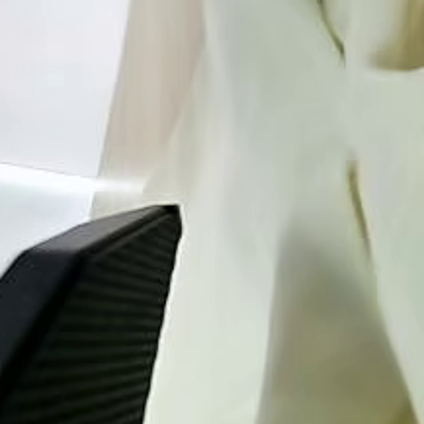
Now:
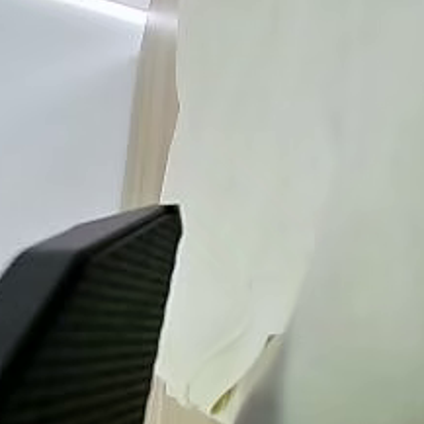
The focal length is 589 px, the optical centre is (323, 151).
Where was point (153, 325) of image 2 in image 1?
on the gripper
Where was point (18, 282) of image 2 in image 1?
on the gripper
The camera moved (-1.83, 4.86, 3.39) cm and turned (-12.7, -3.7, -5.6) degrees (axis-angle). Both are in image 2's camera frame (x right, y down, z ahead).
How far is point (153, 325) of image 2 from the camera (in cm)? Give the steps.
Same point in image 1: it moves with the camera, so can't triangulate
Depth ≈ 8.8 cm
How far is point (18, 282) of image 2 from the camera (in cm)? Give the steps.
Same point in image 1: it moves with the camera, so can't triangulate
Depth ≈ 6.8 cm
